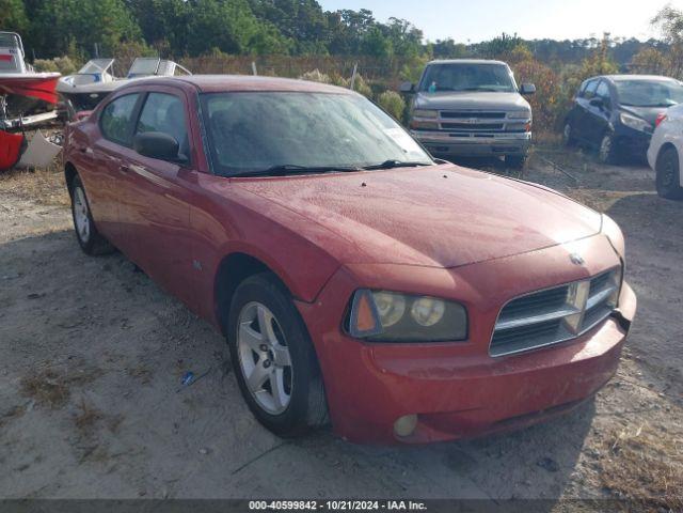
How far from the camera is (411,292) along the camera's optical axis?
224cm

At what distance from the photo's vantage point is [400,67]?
24656mm

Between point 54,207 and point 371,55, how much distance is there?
119 ft

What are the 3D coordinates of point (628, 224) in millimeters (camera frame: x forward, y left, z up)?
(7031, -3510, 386)

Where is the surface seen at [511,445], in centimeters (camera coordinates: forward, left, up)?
(280, -83, -92)

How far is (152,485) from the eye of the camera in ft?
8.28

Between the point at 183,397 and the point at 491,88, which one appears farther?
the point at 491,88

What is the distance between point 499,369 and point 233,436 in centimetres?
138

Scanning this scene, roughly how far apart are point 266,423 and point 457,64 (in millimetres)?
9224

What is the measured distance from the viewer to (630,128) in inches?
416

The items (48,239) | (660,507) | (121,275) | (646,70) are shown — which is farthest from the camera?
(646,70)

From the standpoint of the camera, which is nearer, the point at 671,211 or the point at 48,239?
the point at 48,239

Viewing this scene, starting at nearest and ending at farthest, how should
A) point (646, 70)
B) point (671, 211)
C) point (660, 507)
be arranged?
point (660, 507) → point (671, 211) → point (646, 70)

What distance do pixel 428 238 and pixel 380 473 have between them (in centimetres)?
108

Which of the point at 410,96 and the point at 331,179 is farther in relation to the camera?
the point at 410,96

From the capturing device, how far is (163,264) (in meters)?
3.74

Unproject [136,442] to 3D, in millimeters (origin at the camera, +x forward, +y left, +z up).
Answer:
(2816, 1008, -914)

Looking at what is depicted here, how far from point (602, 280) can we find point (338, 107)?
212cm

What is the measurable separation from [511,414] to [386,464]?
2.19ft

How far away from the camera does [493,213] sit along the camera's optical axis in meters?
2.91

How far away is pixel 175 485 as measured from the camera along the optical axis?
99.4 inches

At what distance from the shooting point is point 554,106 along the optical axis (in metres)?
14.7

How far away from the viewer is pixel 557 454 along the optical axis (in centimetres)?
274
